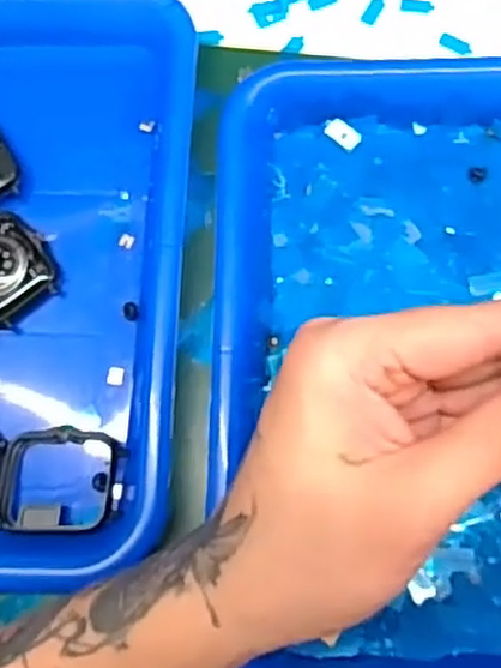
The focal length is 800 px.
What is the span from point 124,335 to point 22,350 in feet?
0.142

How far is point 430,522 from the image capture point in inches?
8.38

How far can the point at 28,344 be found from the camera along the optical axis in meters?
0.341

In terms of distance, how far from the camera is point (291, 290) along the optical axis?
13.09 inches

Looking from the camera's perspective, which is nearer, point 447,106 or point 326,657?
point 326,657

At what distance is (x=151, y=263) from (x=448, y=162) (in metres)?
0.134

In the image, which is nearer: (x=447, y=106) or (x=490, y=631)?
(x=490, y=631)

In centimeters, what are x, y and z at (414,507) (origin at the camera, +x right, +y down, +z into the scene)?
(4.3, 4.5, 21.3)

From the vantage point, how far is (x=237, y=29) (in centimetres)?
36.8

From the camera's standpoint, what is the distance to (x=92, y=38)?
353mm

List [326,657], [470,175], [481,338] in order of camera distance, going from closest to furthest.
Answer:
[481,338]
[326,657]
[470,175]

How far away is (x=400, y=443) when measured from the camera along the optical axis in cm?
22.5

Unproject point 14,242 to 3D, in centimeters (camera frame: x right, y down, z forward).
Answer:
(-9.7, -3.8, 33.8)

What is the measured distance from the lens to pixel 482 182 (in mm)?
335

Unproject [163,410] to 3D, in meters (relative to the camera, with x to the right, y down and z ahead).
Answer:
(-0.032, 0.028, 0.310)

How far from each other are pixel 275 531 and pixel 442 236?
6.35 inches

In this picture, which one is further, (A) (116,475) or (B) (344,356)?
(A) (116,475)

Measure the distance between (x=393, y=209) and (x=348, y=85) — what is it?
2.23 inches

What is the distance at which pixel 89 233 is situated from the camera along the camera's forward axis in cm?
35.0

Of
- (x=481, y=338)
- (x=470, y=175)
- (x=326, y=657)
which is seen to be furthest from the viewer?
(x=470, y=175)

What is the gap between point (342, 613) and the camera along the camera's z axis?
0.220 meters

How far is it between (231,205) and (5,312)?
0.102 metres

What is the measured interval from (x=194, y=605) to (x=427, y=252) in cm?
17.0
